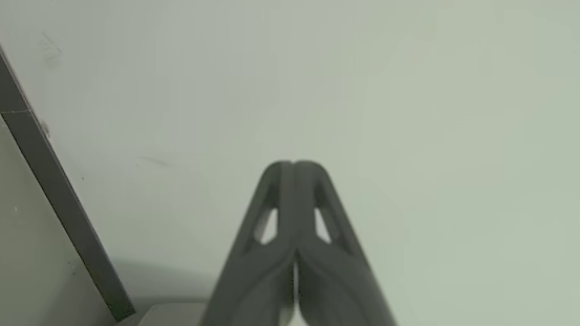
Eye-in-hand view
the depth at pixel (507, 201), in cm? 67.3 centimeters
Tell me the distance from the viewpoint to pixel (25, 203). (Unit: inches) 28.5 inches
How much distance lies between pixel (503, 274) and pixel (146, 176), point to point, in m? 0.523 meters
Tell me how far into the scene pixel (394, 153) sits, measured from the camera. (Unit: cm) 65.0 centimeters
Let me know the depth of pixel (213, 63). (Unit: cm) 60.3 centimeters
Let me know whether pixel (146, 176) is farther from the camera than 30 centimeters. yes
